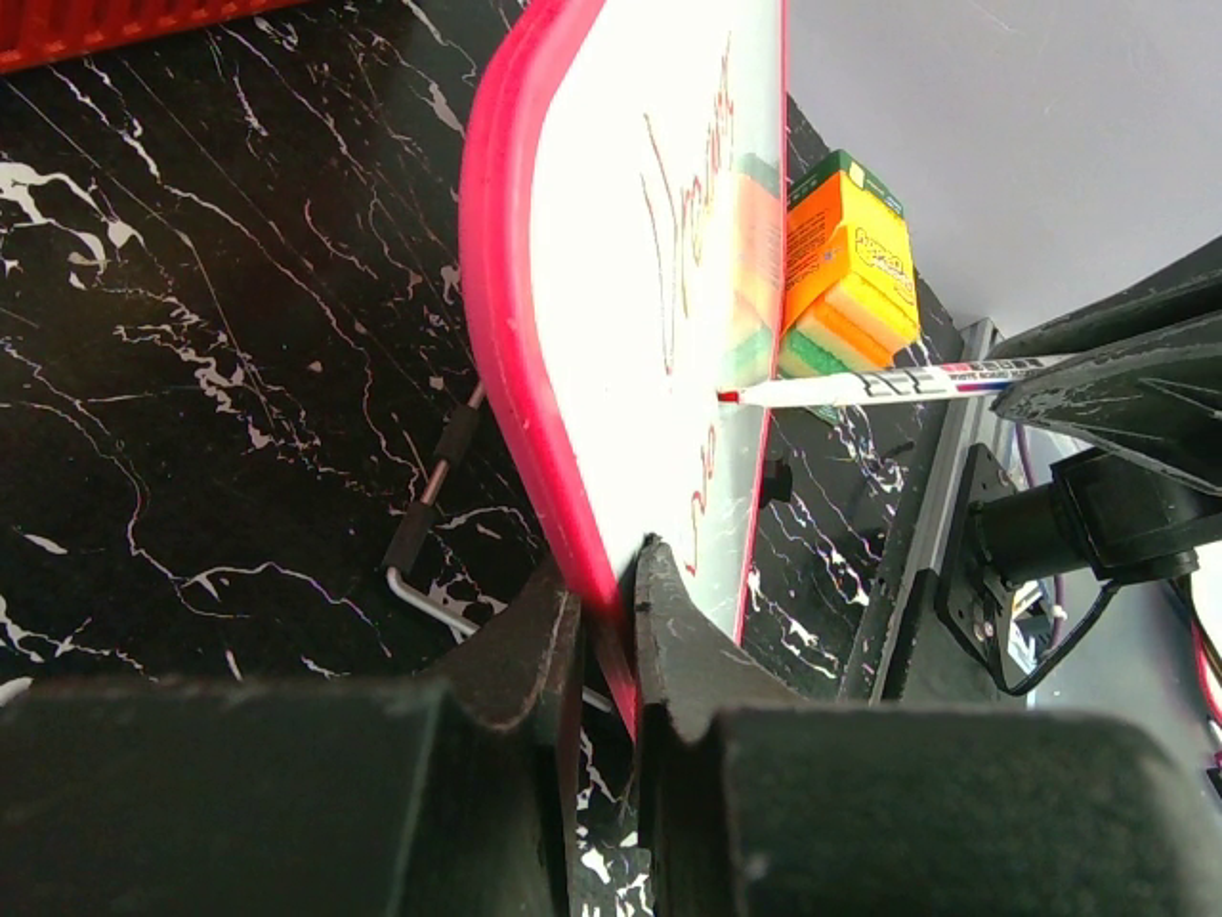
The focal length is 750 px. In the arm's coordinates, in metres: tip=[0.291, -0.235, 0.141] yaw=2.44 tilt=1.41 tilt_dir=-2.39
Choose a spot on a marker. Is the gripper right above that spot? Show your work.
Marker: pixel (951, 381)
Going straight down, the gripper lands at: (604, 561)
Offset right in the picture ≈ 0.108 m
Offset up in the picture ≈ 0.075 m
Picture right, in the arm's axes = (cos(yaw), sin(yaw)) = (cos(2.44), sin(2.44)) = (-0.764, 0.645)
Picture up, in the arm's axes = (-sin(yaw), cos(yaw)) = (-0.645, -0.764)
Move = offset right * picture right + offset up * picture up = 0.108 * (-0.764, 0.645) + 0.075 * (-0.645, -0.764) = (-0.131, 0.012) m
Goal = tip + move = (0.291, -0.235) + (-0.131, 0.012) = (0.160, -0.223) m
Distance to move = sqrt((-0.131)^2 + 0.012^2) = 0.132 m
Lined up (within 0.02 m)? 0.132 >= 0.02, so no
